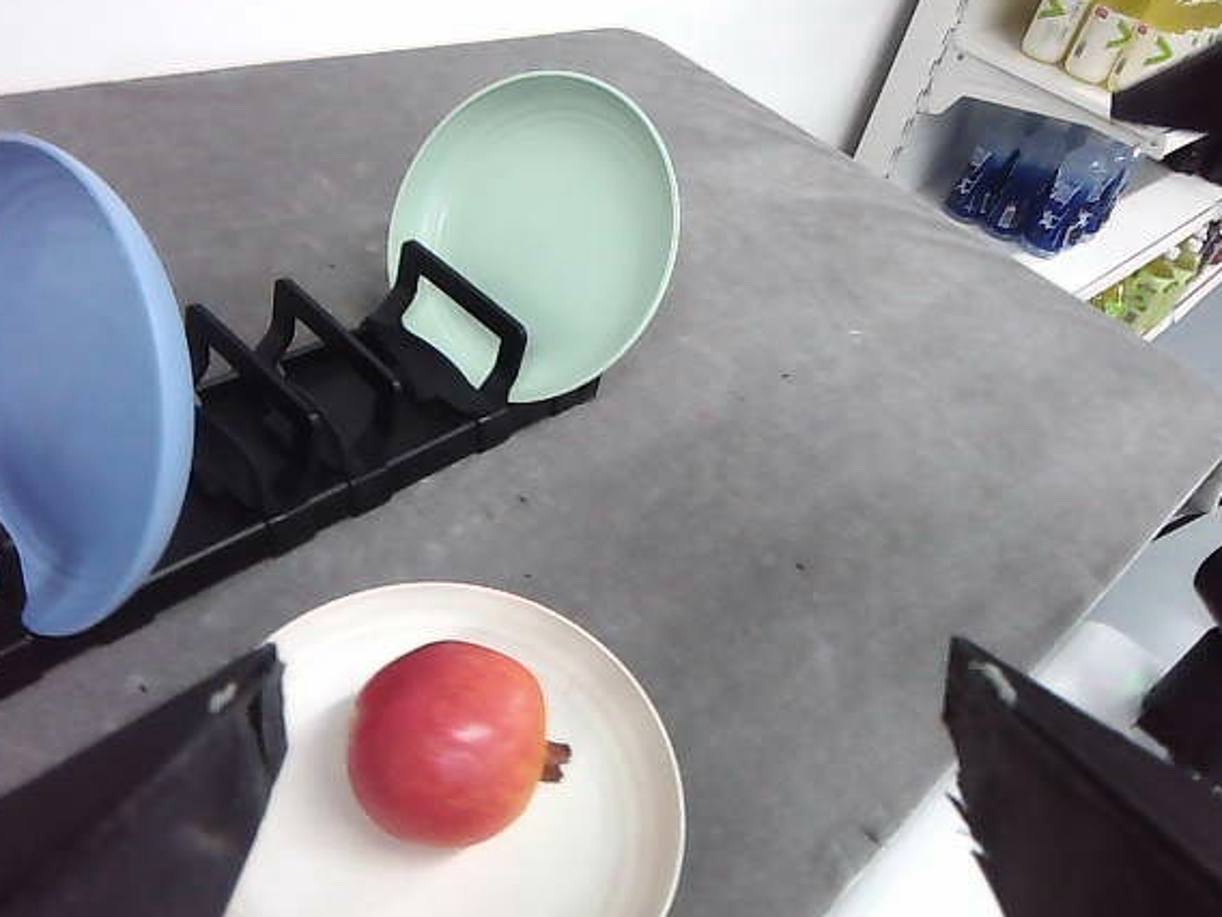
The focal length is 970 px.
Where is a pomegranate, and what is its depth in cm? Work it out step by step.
Location: (448, 758)
Opposite edges: (353, 792), (544, 697)
Size in the image = √((544 − 353)² + (792 − 697)²) = 213 px
Actual size ≈ 8.3 cm
Distance from the camera = focal length × actual size / size in the image = 970 × 8.3 / 213 = 37.8 cm
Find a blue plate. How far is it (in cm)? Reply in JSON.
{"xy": [41, 328], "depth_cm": 43.1}
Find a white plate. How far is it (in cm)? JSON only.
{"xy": [581, 872], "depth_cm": 40.9}
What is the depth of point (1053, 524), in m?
0.668
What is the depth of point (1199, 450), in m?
0.780
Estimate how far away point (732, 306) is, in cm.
77.4
